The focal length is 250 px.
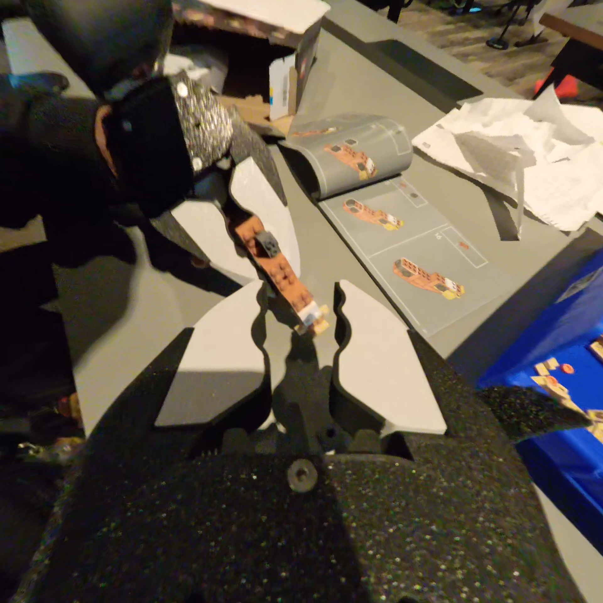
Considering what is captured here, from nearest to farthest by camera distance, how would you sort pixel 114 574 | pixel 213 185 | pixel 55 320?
pixel 114 574
pixel 213 185
pixel 55 320

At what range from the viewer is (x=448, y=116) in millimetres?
364

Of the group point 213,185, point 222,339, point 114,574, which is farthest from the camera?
point 213,185

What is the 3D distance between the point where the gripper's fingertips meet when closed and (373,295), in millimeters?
118

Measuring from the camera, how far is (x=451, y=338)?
8.85 inches

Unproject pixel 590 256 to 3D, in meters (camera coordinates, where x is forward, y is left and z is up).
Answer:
(0.285, -0.327, 0.051)

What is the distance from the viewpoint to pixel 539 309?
0.807 feet

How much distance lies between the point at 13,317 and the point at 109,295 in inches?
2.59

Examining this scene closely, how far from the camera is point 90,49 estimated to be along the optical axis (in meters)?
0.084

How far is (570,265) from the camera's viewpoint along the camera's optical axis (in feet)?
0.908

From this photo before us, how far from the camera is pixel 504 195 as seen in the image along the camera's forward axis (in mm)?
326

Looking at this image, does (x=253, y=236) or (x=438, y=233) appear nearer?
(x=253, y=236)

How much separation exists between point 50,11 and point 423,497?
162mm

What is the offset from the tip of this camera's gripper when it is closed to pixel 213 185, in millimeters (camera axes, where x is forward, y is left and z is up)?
(45, 66, 77)

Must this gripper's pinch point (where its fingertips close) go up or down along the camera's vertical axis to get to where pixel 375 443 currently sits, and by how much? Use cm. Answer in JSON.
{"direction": "down", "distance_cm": 4.2}

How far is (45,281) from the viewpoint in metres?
0.273

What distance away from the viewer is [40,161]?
198 mm

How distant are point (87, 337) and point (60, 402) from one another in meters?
0.049

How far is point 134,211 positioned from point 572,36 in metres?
1.808

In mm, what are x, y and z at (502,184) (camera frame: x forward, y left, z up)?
(313, -249, 145)

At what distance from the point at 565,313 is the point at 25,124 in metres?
0.417

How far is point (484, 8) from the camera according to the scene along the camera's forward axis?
11.489 feet

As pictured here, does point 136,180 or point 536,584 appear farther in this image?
point 136,180

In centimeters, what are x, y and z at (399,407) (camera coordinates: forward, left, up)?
(6.7, -2.6, -2.8)

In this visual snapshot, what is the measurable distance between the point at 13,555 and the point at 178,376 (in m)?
0.148

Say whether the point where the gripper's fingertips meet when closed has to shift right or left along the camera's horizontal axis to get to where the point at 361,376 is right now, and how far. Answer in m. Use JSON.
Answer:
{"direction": "right", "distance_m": 0.018}
